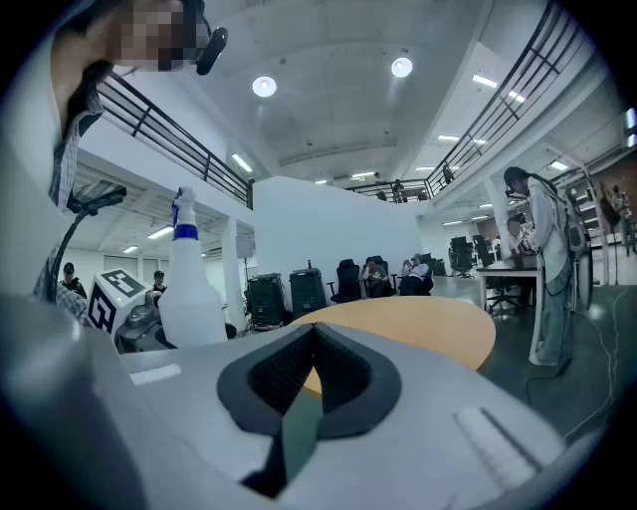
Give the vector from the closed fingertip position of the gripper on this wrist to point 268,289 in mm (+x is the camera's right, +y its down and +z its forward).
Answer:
(-861, 592, 2373)

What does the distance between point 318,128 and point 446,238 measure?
6.32 m

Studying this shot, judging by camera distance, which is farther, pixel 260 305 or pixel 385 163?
pixel 385 163

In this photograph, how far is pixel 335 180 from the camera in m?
6.61

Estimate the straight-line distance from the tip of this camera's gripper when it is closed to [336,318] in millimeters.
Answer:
809

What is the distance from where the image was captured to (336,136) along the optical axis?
178.99 inches

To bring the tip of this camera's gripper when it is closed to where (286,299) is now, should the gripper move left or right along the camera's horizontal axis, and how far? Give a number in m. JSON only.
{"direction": "left", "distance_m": 0.640}

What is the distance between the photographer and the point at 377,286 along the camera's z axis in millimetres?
2297

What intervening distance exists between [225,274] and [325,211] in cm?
235.2

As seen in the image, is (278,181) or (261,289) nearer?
(261,289)

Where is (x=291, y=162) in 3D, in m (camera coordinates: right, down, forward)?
(-1.099, -3.566, 5.454)

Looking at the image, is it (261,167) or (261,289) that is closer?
(261,289)

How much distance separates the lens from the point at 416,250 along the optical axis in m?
2.85

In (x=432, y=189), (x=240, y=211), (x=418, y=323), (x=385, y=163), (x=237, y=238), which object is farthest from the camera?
(x=385, y=163)

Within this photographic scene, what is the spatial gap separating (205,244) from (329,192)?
4642 millimetres

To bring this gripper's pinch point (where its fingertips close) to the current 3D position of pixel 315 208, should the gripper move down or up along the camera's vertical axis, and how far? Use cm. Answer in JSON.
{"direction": "up", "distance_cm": 99.7}

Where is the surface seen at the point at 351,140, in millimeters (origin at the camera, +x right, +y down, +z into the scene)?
(1233, -4127, 4781)

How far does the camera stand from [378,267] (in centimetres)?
268.2

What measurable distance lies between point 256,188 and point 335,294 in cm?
314.7

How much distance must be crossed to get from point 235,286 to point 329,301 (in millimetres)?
1776

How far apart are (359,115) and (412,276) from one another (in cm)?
488.8

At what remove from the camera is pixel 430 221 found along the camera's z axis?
4731 millimetres

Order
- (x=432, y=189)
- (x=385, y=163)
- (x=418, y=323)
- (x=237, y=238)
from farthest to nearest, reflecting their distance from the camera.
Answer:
(x=385, y=163)
(x=432, y=189)
(x=237, y=238)
(x=418, y=323)

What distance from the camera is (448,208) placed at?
4037 mm

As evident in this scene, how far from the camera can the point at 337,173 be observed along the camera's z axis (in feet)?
21.64

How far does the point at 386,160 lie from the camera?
19.263 ft

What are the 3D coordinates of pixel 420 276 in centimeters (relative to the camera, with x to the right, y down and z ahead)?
(179.2, 43.0, 233.5)
